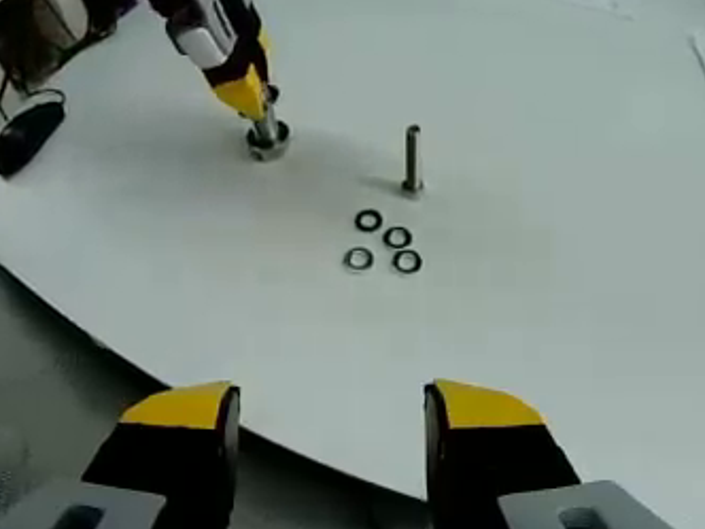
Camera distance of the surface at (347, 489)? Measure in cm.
22
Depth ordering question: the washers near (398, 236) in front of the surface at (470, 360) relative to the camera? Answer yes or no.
No.
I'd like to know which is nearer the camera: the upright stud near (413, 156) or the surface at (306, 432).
surface at (306, 432)
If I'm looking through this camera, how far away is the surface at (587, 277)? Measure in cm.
27
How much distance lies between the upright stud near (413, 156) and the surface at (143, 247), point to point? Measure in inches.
8
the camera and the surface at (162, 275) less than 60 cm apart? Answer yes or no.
Yes.
